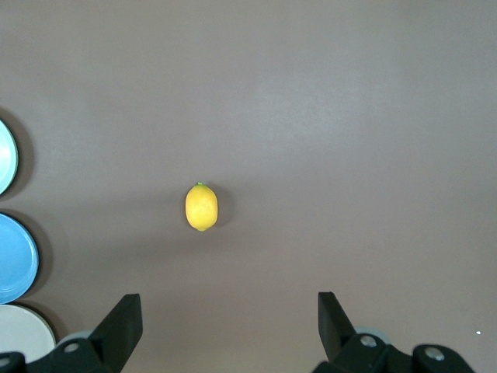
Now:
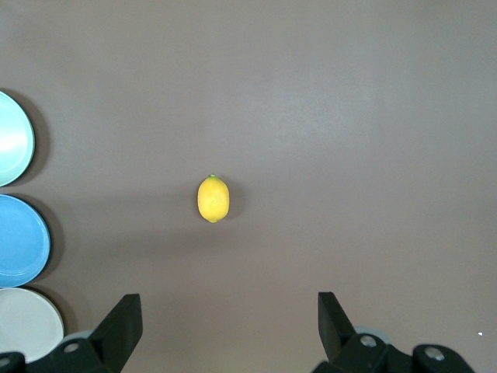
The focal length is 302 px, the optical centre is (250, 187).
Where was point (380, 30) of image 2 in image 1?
[364, 29]
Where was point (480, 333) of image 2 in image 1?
[478, 332]
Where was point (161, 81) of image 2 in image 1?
[144, 89]
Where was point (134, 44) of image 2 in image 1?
[115, 53]
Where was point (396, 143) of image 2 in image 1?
[385, 143]
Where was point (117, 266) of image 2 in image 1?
[107, 278]
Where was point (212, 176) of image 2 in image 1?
[199, 184]
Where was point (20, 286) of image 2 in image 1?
[9, 303]
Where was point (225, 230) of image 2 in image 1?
[215, 237]
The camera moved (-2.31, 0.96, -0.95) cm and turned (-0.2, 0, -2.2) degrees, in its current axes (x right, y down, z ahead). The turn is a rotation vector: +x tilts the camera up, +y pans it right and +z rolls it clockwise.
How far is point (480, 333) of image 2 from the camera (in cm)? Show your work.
In image 1: (478, 332)
Lens distortion: small
Without the rotation = (478, 332) rotated by (0.2, 0, 2.2) degrees = (472, 339)
Shift in x = 472 - 480 = -8 px, too small to triangulate
Depth by eye: about 64.7 cm
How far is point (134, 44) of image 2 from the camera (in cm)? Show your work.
In image 1: (115, 53)
Lens distortion: small
Without the rotation = (115, 53) rotated by (0.2, 0, 2.2) degrees = (120, 47)
Shift in x = 120 - 134 = -14 px
Pixels from centre = 120 - 250 = -130 px
Depth = (focal length * move right - pixels from centre * move ahead) / shift = (302 * (-2.31) - (-130) * (-0.95)) / (-14) = (-697.62 - 123.5) / (-14) = -821.12 / (-14) = 58.7 cm
